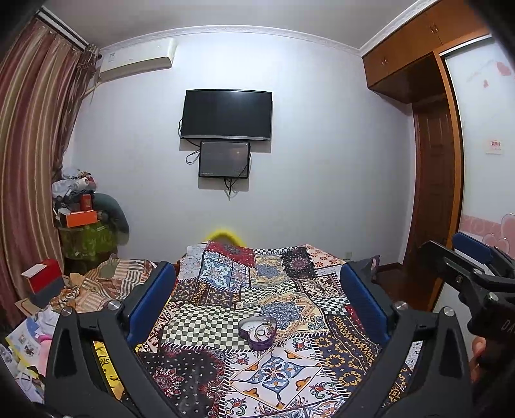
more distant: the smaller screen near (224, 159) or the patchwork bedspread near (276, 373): smaller screen
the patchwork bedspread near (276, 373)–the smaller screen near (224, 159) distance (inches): 56.6
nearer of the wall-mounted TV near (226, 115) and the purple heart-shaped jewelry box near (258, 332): purple heart-shaped jewelry box
